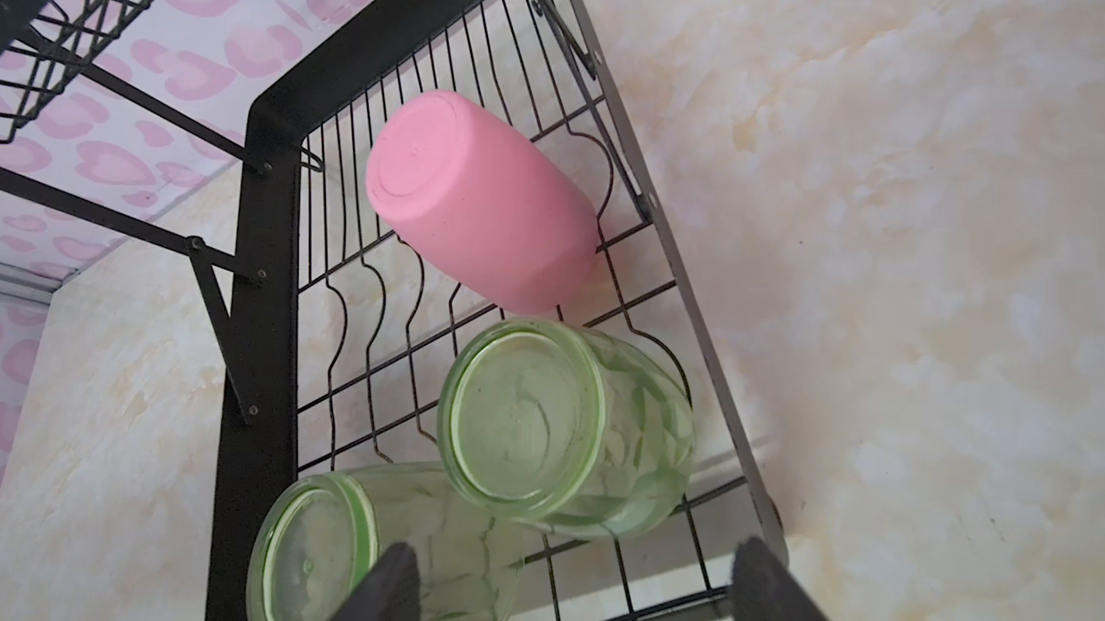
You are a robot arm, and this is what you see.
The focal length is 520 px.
Suppose the picture is shown in a mirror. Does the dish rack at (x=342, y=328) then appear on the left?
a) yes
b) no
-> b)
If this photo were printed across a two-page spread, which page would the dish rack at (x=342, y=328) be on, left or right?
a) left
b) right
-> a)
